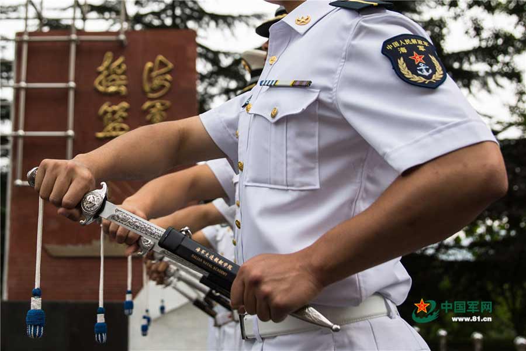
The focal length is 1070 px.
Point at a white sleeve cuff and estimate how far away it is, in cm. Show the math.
Position in the image: (439, 143)
Edges: (387, 161), (487, 127)
Apparent size = √((487 - 387)² + (161 - 127)²) = 106 px
True size ≈ 14.3 cm
Distance = focal length · true size / apparent size = 1070 · 14.3 / 106 = 144.3 cm
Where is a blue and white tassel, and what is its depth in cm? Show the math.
Position in the image: (36, 299)
Edges: (34, 337), (41, 198)
Apparent size = √((41 - 34)² + (337 - 198)²) = 139 px
True size ≈ 22.7 cm
Distance = focal length · true size / apparent size = 1070 · 22.7 / 139 = 174.7 cm
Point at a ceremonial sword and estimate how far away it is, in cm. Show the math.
Position in the image: (177, 247)
Edges: (30, 172), (336, 331)
Apparent size = √((336 - 30)² + (331 - 172)²) = 345 px
True size ≈ 54.2 cm
Distance = focal length · true size / apparent size = 1070 · 54.2 / 345 = 168.1 cm
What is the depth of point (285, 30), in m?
1.771
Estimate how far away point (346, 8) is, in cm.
165.3
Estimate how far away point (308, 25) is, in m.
1.723
